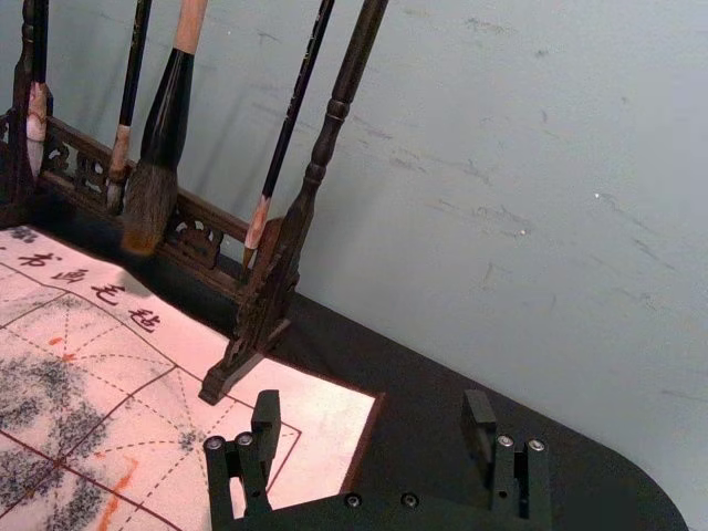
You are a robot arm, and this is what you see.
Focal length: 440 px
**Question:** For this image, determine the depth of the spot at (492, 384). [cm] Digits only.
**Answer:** 41.8

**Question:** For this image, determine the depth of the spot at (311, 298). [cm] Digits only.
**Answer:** 44.7

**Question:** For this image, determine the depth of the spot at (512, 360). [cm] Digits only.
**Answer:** 40.6

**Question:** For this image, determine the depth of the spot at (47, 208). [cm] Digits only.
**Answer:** 39.4

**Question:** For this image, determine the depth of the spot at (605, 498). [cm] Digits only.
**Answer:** 34.6

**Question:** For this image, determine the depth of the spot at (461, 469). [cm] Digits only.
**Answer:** 31.9

